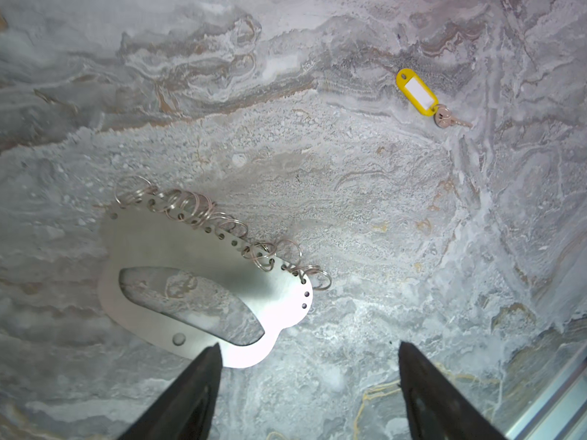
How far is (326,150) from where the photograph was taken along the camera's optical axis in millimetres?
204

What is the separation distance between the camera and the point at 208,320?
18.2 cm

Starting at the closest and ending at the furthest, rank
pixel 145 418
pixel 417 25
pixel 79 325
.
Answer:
pixel 145 418, pixel 79 325, pixel 417 25

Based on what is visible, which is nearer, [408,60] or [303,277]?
[303,277]

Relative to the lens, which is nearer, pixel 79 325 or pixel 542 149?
pixel 79 325

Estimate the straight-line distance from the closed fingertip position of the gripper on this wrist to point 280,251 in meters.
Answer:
0.10

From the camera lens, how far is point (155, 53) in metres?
0.19

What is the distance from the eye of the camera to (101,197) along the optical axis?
6.95 inches

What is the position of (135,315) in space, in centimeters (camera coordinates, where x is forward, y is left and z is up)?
(17.4, 10.5, -5.9)

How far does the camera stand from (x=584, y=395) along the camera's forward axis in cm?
22.9

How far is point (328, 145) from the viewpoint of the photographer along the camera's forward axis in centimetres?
20.4

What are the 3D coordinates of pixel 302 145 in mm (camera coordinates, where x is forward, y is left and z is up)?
(201, -8, 57)

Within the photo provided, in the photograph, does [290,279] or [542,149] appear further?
[542,149]

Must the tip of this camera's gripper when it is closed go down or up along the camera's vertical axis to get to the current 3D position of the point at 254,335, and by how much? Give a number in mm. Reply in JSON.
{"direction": "down", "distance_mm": 30}

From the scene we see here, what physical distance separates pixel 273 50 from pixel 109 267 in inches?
7.61

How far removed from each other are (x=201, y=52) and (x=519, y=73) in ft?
1.03

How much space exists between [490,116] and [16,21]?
38.7 cm

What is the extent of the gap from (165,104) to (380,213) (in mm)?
185

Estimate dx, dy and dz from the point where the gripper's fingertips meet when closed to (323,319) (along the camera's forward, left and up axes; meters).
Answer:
(0.099, -0.018, -0.023)

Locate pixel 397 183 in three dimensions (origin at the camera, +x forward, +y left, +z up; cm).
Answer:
(21.2, -9.2, 3.0)

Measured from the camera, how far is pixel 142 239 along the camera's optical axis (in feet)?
0.58

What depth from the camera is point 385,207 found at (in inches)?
8.20

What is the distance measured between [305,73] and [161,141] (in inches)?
4.85

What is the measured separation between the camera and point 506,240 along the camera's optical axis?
22.6 centimetres

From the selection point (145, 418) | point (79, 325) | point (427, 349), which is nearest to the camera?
point (145, 418)

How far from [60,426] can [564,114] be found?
0.50 meters

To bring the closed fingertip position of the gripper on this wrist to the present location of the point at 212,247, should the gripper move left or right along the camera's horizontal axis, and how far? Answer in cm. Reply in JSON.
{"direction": "left", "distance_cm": 6.3}
